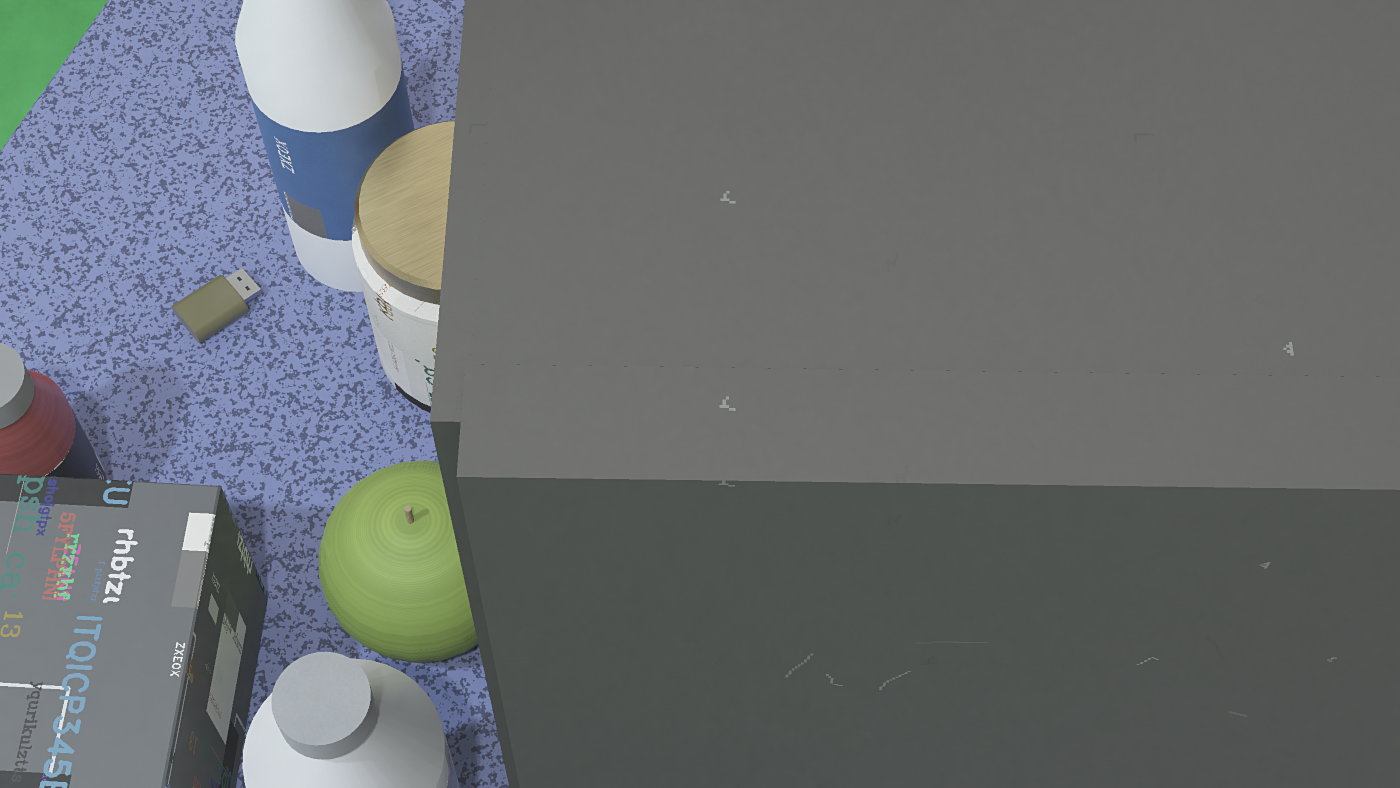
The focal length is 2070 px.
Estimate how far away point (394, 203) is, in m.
0.79
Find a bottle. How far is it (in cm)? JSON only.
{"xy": [346, 730], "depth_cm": 62.2}
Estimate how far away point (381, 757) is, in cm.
64.5
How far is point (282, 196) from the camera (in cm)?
84.8
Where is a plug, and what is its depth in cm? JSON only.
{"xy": [216, 304], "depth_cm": 87.3}
